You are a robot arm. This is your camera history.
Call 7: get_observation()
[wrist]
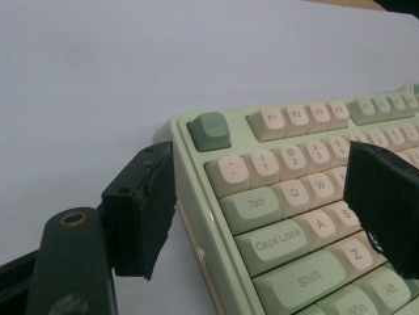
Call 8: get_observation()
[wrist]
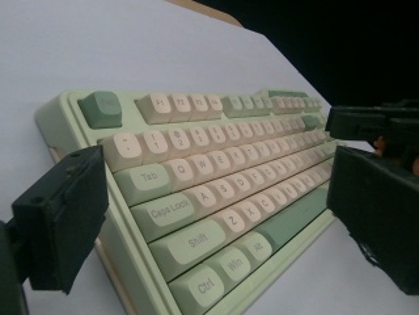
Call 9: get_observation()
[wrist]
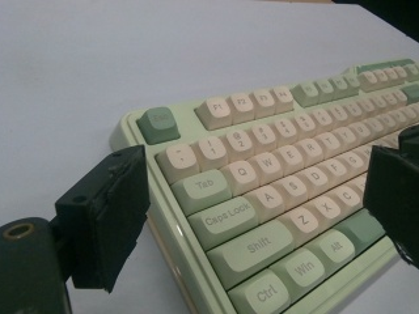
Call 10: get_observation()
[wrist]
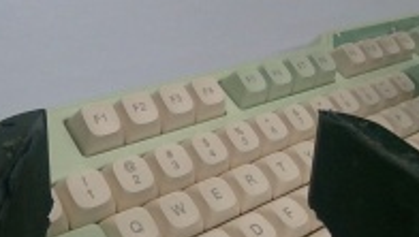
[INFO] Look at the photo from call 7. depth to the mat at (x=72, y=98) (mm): 188
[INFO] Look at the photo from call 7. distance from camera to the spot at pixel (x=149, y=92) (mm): 209
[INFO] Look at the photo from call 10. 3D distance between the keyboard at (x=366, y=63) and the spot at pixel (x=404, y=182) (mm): 223
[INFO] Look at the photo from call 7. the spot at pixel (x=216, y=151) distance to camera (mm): 150
